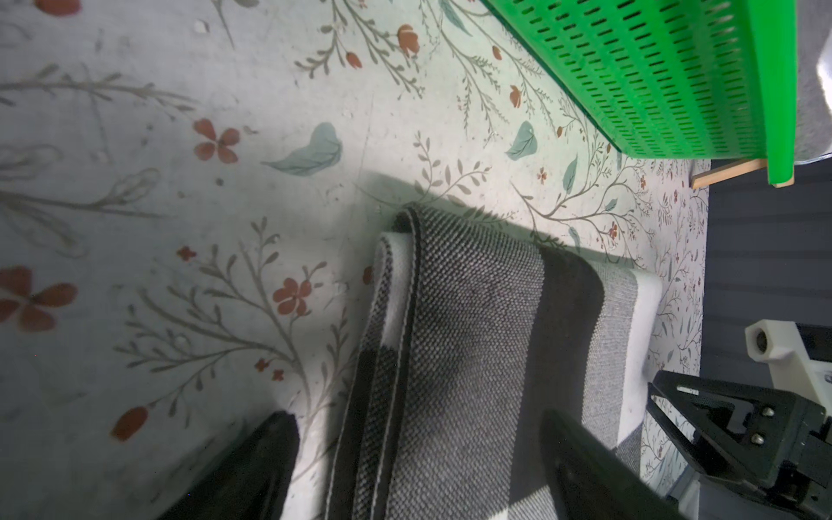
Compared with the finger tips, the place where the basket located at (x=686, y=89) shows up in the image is higher.
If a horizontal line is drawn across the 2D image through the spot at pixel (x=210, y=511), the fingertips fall above it.
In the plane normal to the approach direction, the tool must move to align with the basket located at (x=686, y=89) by 15 centimeters right and 9 centimeters up.
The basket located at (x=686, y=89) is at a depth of 16 centimeters.
